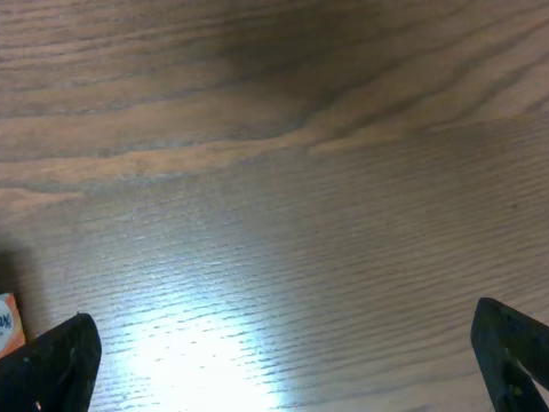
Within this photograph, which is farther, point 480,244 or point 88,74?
point 480,244

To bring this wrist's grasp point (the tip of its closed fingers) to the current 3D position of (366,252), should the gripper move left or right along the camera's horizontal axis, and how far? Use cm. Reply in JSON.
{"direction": "right", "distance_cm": 5.9}

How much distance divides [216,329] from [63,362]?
15.8 centimetres

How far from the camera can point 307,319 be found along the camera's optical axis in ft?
0.78

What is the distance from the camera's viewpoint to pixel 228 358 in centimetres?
23.6

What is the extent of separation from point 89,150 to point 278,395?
19.3cm

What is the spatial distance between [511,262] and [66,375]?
26.1cm

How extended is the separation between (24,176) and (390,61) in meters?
0.23

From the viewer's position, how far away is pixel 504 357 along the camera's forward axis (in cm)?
8.2

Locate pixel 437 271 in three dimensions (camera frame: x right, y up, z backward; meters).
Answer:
(0.107, -0.043, -0.241)

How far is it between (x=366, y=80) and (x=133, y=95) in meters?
0.14

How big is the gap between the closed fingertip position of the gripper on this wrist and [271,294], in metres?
0.14

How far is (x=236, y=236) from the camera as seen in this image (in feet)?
0.75

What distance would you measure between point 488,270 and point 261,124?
177 millimetres

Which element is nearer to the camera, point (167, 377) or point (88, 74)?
point (88, 74)

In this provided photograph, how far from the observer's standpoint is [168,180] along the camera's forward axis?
22.3cm

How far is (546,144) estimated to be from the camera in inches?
9.41

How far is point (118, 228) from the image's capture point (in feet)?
0.73

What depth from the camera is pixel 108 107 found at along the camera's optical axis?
21.6 cm

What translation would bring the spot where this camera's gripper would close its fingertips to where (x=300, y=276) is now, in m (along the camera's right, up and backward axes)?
(0.016, -0.010, -0.140)

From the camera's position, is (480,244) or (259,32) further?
(480,244)

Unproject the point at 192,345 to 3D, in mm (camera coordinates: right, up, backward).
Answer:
(-51, -87, -233)

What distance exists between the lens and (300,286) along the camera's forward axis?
0.23 m

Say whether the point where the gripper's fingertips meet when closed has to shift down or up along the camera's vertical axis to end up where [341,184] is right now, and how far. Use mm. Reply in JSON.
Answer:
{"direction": "up", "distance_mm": 48}

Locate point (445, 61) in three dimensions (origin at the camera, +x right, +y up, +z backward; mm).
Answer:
(107, 90, -229)
